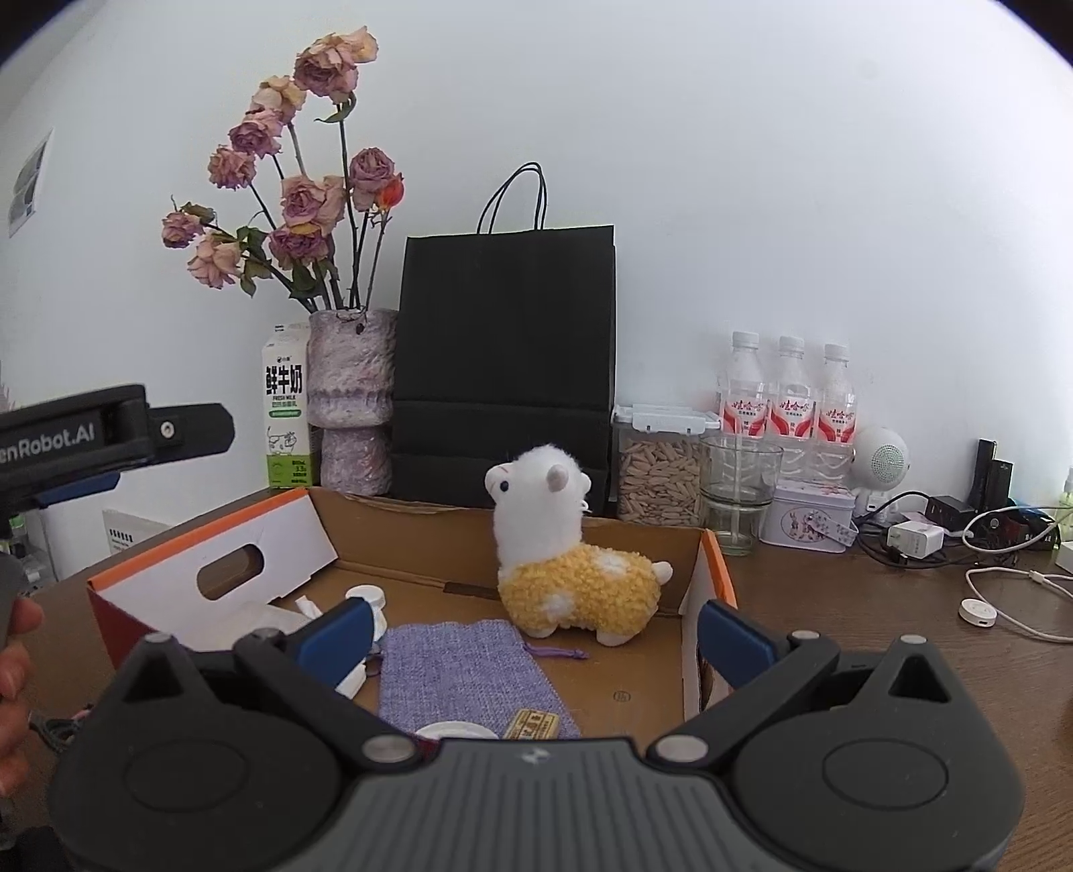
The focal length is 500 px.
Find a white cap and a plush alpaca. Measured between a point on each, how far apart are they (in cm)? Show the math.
White cap: pixel (743, 340), depth ~ 54.0 cm
Plush alpaca: pixel (556, 579), depth ~ 30.4 cm
Gap across the image ~ 32.7 cm
Depth gap = 54.0 - 30.4 = 23.6 cm
Total distance = sqrt(gap across the image**2 + depth gap**2) = sqrt(32.7**2 + 23.6**2) = 40.3 cm
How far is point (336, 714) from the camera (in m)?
0.06
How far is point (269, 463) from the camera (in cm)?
64.3
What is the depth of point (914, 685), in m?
0.07
